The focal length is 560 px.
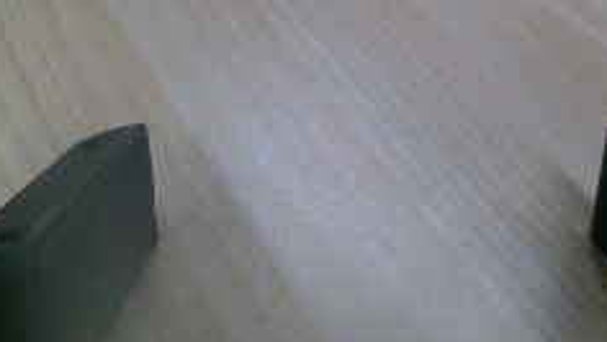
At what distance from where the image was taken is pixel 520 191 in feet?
0.35

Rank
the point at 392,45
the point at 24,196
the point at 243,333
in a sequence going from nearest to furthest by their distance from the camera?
the point at 24,196 → the point at 243,333 → the point at 392,45

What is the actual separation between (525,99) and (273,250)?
6.1 centimetres

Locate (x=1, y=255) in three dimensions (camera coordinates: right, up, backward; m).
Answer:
(-0.031, -0.009, -0.060)

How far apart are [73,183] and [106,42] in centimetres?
6.4

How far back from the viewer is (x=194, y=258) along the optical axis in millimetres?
105

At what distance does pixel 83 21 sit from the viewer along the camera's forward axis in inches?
5.04

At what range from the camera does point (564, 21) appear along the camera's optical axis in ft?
0.40

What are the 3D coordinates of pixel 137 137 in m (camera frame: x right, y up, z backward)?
(-0.025, 0.005, -0.085)

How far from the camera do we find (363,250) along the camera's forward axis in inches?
4.10

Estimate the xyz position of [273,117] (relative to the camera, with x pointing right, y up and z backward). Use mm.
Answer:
(-6, 11, -116)

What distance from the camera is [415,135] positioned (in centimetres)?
11.3

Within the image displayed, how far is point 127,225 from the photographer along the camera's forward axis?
0.08 meters

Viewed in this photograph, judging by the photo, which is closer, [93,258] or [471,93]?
[93,258]

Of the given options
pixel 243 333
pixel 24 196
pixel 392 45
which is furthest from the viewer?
pixel 392 45

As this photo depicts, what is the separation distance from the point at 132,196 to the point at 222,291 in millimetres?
28

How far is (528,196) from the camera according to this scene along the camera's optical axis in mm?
107

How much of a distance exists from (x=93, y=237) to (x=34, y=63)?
0.225 ft

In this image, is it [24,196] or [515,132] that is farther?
[515,132]

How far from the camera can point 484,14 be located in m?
0.12

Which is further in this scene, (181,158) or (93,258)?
(181,158)

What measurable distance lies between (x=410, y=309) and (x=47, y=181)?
6.3cm

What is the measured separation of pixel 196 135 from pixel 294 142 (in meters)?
0.02
